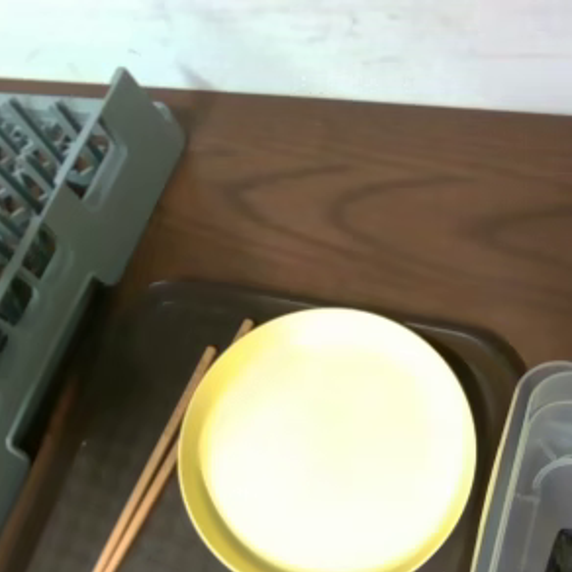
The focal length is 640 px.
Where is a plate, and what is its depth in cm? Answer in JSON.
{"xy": [330, 428], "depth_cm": 41.3}
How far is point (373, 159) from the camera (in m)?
0.495
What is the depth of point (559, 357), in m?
0.388
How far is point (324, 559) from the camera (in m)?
0.381
